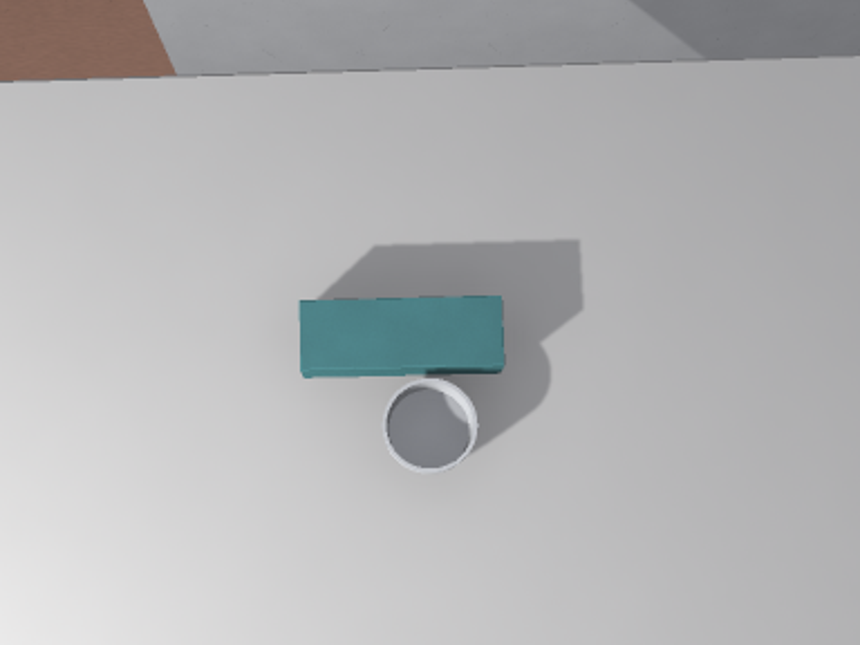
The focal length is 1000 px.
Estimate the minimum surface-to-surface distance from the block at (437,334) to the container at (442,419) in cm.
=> 0.4 centimeters
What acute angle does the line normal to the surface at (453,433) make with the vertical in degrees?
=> 1°
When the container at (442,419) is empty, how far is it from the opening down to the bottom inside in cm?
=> 1.2 centimeters
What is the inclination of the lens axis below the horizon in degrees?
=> 76°
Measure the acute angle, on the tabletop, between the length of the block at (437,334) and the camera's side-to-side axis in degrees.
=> 2°
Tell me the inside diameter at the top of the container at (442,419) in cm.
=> 3.3 centimeters
